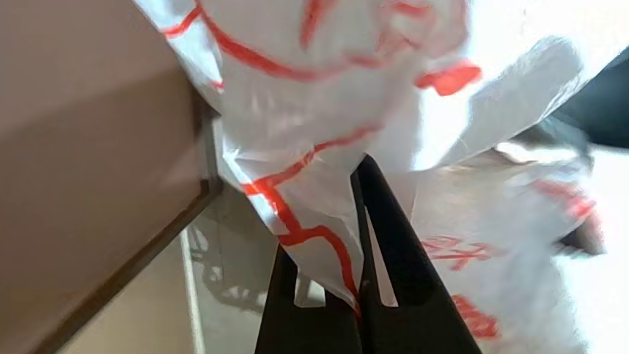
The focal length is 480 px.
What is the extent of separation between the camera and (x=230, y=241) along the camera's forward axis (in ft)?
2.539

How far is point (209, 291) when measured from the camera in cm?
80.1

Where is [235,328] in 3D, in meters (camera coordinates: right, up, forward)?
(-0.138, -0.262, 0.810)

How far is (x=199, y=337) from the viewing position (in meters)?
0.816

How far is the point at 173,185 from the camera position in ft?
2.074

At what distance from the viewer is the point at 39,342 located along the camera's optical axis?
16.89 inches

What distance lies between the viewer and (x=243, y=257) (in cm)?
77.6

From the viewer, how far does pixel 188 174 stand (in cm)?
66.7

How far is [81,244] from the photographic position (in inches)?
18.71

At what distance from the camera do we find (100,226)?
0.501m

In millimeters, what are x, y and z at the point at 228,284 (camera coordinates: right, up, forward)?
(-147, -182, 794)

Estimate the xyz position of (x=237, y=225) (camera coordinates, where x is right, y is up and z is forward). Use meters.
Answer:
(-0.127, -0.079, 0.764)
